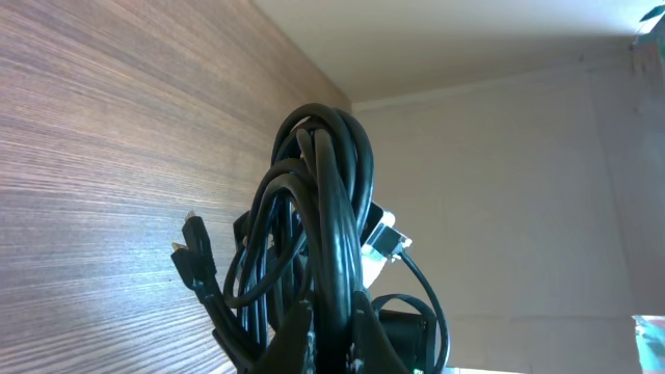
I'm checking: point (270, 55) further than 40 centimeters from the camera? Yes
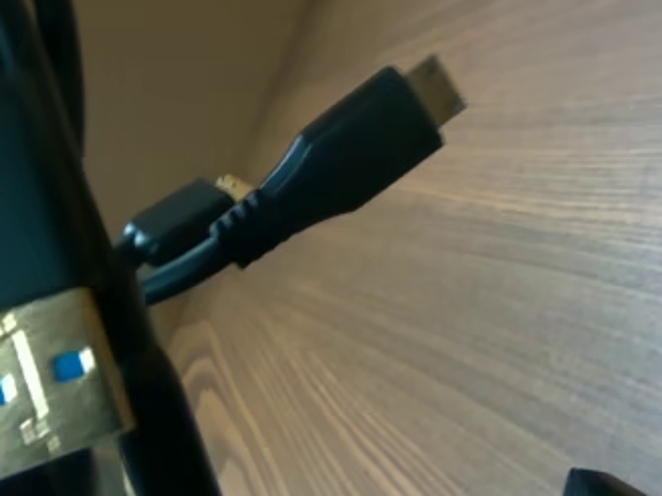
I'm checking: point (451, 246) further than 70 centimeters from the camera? No
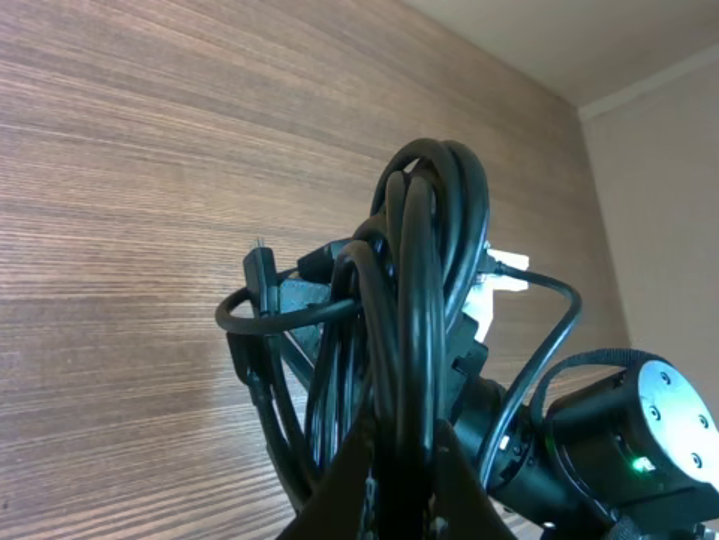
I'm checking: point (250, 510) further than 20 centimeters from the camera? Yes
